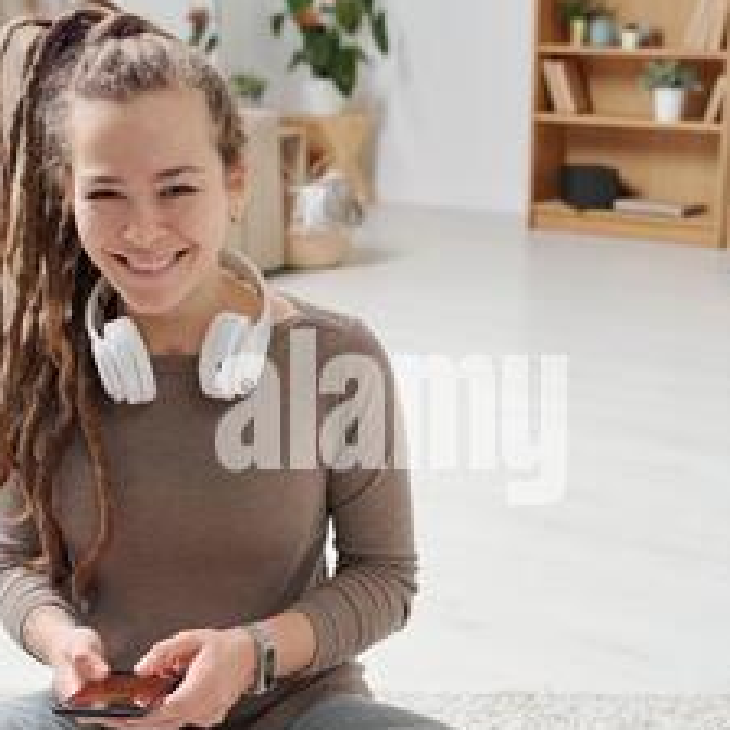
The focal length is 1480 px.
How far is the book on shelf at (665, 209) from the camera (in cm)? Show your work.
Edges: (614, 204), (703, 213)
Actual size ≈ 29.3 cm
Apparent size = √((703 - 614)² + (213 - 204)²) = 89 px
Depth = focal length · actual size / apparent size = 1480 · 29.3 / 89 = 487.2 cm
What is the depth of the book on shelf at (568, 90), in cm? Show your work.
Edges: (557, 58), (572, 116)
Actual size ≈ 19.8 cm
Apparent size = √((572 - 557)² + (116 - 58)²) = 60 px
Depth = focal length · actual size / apparent size = 1480 · 19.8 / 60 = 488.4 cm
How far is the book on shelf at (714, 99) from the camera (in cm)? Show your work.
Edges: (720, 73), (710, 124)
Actual size ≈ 15.9 cm
Apparent size = √((720 - 710)² + (124 - 73)²) = 52 px
Depth = focal length · actual size / apparent size = 1480 · 15.9 / 52 = 452.5 cm
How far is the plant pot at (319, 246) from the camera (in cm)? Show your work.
Edges: (285, 248), (352, 248)
Actual size ≈ 19.7 cm
Apparent size = 352 - 285 = 67 px
Depth = focal length · actual size / apparent size = 1480 · 19.7 / 67 = 435.2 cm
